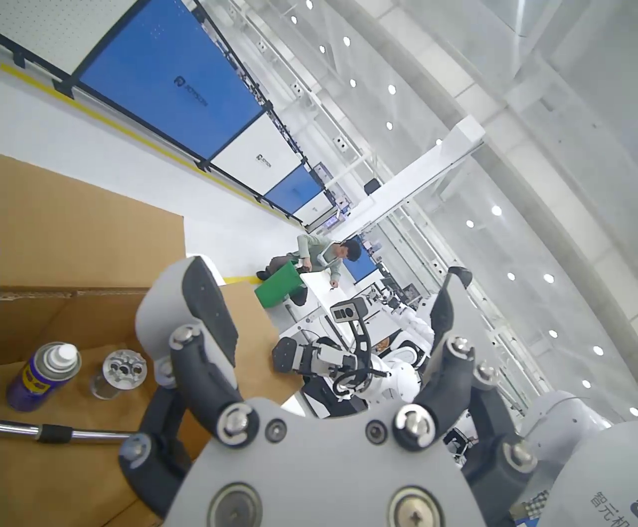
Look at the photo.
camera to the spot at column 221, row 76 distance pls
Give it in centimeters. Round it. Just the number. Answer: 218
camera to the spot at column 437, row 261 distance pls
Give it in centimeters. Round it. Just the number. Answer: 634
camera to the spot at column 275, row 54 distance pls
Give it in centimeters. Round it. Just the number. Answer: 559
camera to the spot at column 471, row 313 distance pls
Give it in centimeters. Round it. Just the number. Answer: 10
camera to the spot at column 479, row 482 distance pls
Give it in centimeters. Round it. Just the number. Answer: 6
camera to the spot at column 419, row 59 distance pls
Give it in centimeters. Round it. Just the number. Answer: 410
